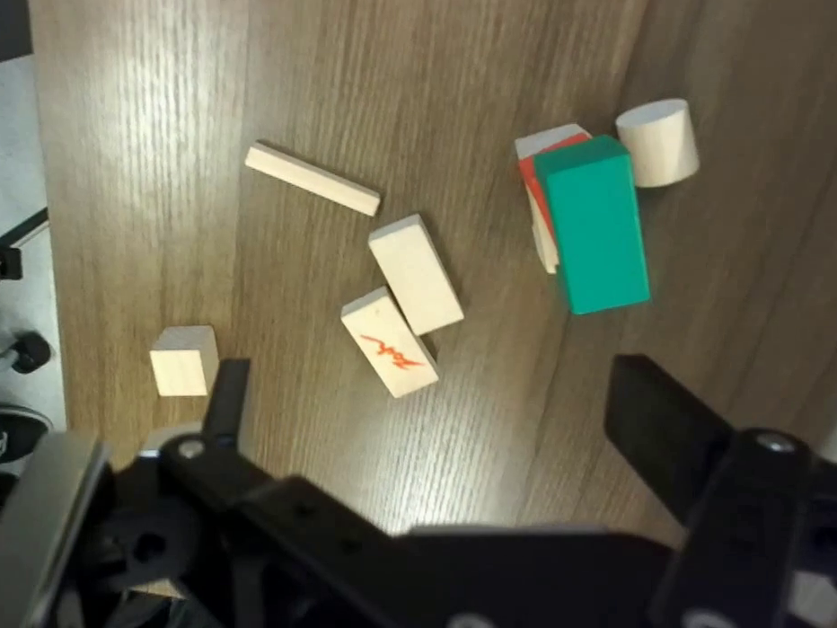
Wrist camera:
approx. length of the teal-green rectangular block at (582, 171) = 7 centimeters
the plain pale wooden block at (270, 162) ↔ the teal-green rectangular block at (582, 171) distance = 15 centimeters
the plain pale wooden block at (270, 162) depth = 33 centimeters
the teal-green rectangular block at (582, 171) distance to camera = 24 centimeters
